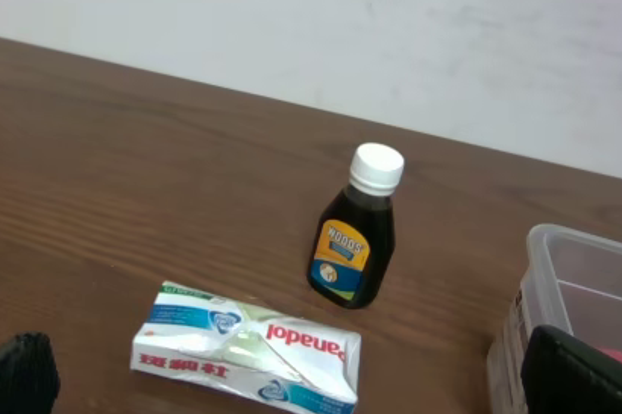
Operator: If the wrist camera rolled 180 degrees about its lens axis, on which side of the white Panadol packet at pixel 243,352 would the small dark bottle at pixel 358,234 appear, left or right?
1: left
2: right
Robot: 1
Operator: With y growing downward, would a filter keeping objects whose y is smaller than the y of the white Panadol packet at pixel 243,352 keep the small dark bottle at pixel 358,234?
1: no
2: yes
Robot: 2
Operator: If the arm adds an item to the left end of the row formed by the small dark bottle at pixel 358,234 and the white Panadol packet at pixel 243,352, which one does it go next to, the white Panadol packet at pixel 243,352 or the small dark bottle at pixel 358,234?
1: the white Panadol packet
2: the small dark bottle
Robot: 1
